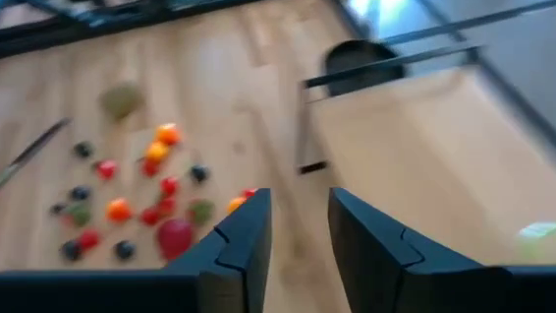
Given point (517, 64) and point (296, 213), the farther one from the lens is point (517, 64).
